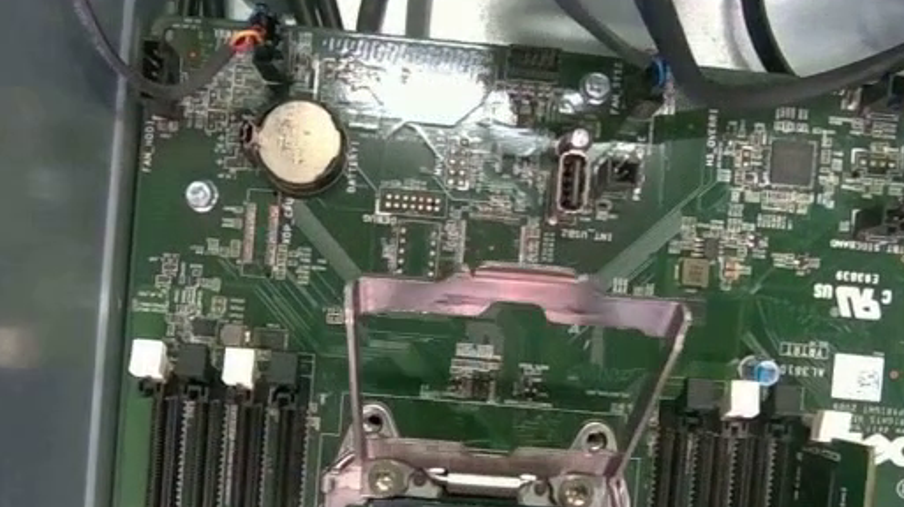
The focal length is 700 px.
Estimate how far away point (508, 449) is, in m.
0.176
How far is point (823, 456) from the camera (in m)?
0.160
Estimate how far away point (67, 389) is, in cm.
15.4
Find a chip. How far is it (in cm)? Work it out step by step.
Location: (792, 155)
Endpoints: (790, 186), (794, 139)
Size in pixels = sqrt((794 - 790)^2 + (186 - 139)^2) = 47 px
Real size ≈ 1.2 cm
Distance = focal length * real size / size in pixels = 700 * 1.2 / 47 = 17.9 cm
